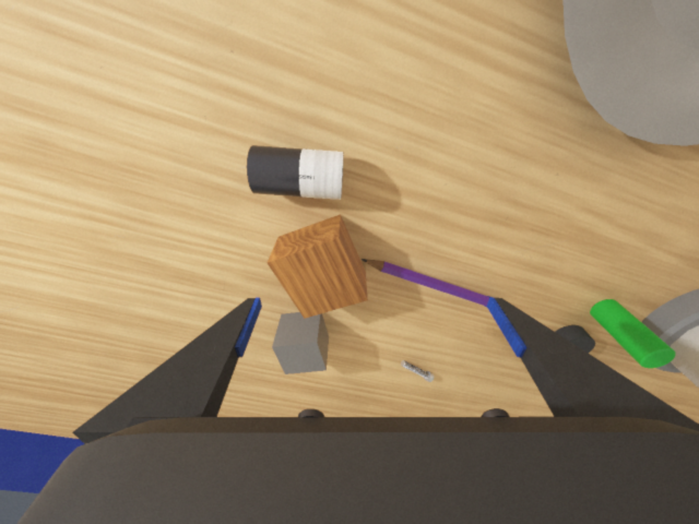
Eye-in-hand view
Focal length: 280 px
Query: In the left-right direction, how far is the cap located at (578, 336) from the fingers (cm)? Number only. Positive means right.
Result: 18.2
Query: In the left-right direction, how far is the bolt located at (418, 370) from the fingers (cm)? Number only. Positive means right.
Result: 5.8
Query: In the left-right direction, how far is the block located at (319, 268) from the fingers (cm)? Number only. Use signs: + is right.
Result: -2.8
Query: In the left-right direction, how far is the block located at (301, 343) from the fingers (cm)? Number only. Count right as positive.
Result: -4.5
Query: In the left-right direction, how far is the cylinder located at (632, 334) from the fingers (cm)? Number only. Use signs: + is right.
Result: 19.4
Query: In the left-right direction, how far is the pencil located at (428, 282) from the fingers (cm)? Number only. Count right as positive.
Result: 4.9
